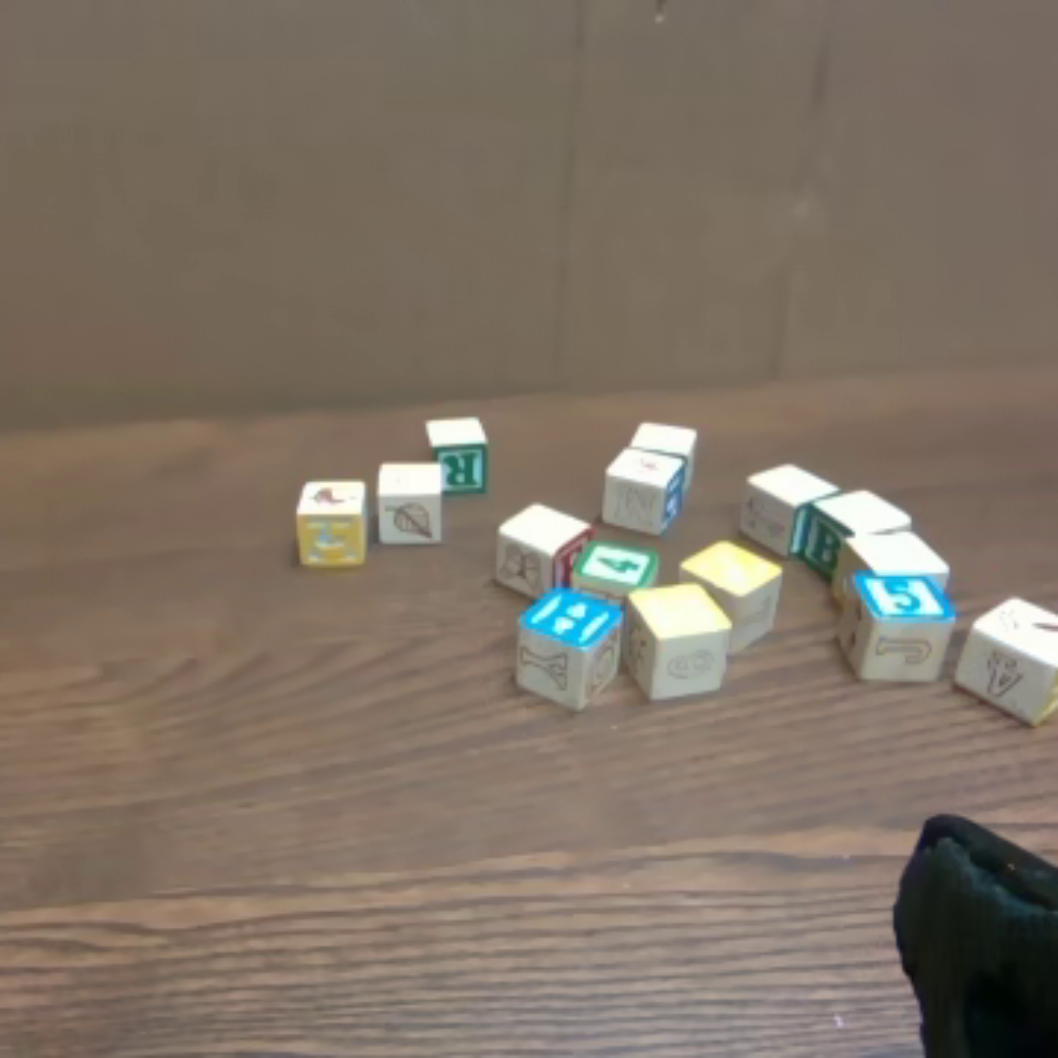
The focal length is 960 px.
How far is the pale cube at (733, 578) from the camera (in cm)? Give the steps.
Actual span: about 4.1 cm
Edges: (711, 544), (768, 629)
Span in the image = sqrt((768 - 711)^2 + (629 - 544)^2) = 102 px
Distance = focal length * actual span / span in the image = 960 * 4.1 / 102 = 38.6 cm
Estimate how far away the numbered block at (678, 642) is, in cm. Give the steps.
Actual span: about 4.2 cm
Edges: (678, 586), (678, 695)
Span in the image = 695 - 586 = 109 px
Distance = focal length * actual span / span in the image = 960 * 4.2 / 109 = 37.0 cm
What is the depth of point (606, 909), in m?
0.285
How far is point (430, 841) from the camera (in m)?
0.311
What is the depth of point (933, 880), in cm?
8.8
